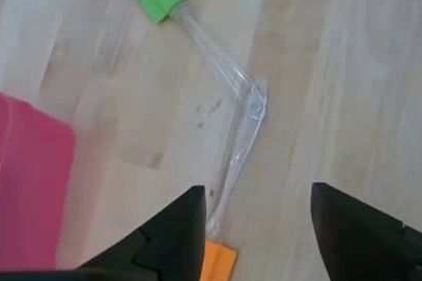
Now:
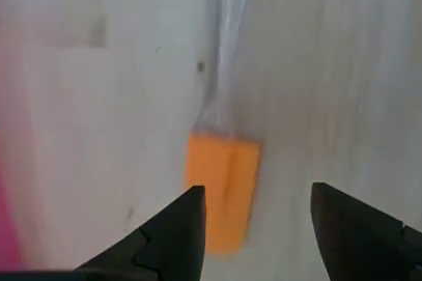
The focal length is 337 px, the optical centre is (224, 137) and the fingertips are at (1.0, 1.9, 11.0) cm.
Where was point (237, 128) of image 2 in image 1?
[224, 237]
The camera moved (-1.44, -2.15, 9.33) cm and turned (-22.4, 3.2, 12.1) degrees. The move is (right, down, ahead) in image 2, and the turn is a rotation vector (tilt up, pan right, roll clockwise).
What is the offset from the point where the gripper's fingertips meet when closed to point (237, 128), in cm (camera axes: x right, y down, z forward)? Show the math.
Same point in image 1: (224, 237)
Lens distortion: small
Corrected for the turn = (224, 237) rotated by (22.4, -3.2, -12.1) degrees = (212, 103)
Disparity in x = 212 - 237 = -25 px
Pixels from centre = 212 - 224 = -12 px
Depth = (focal length × move right - pixels from centre × move ahead) / disparity = (337 × (-1.44) - (-12) × 9.33) / (-25) = (-485.28 - (-111.96)) / (-25) = -373.32 / (-25) = 14.9 cm
Right of the camera = (x - centre x) × depth / focal length = (237 - 224) × 14.9 / 337 = 0.6 cm
Down from the camera = (y - centre y) × depth / focal length = (128 - 137) × 14.9 / 337 = -0.4 cm
Offset = (right, down, depth) - fingertips = (0.6, -0.4, 14.9) - (1.0, 1.9, 11.0) = (-0.4, -2.3, 3.9) cm
Would the fingertips close on that exact spot? no
